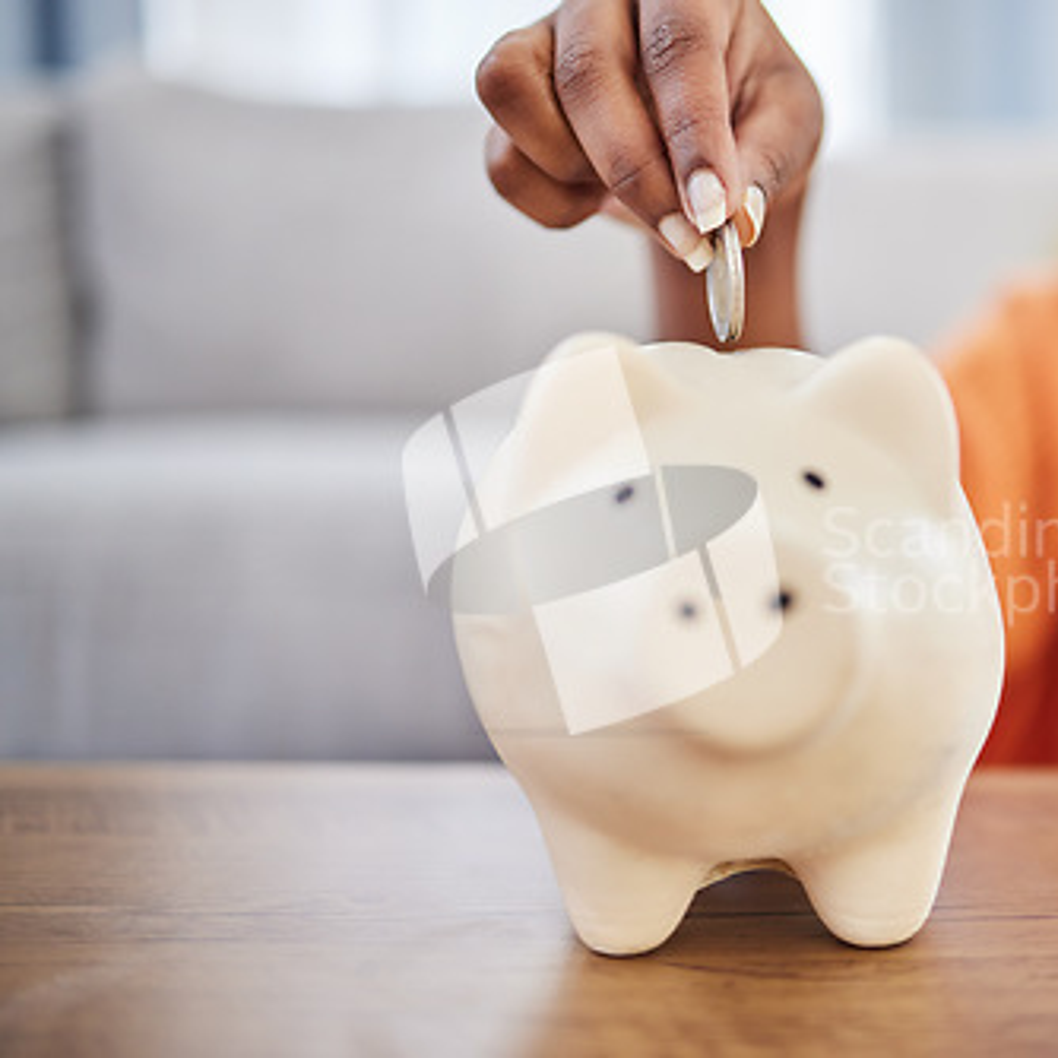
Quick check: width of the piggy bank snout?
A. 7.4 centimeters B. 2.3 centimeters C. 4.1 centimeters D. 13.3 centimeters
=> C
Find the real distance, not the image one, between the piggy bank snout at (x=780, y=663) and the coin at (x=726, y=283).
A. 4.6 centimeters B. 9.3 centimeters
=> B
I need the width of the piggy bank at (x=733, y=628).
A. 1.1 centimeters B. 5.1 centimeters C. 11.2 centimeters D. 2.3 centimeters
=> C
What's the end-to-end length of the coin at (x=726, y=283)?
=> 2.6 centimeters
At what distance from the camera does the coin at (x=726, y=283) appear?
A. 25.8 centimeters B. 48.2 centimeters
=> B
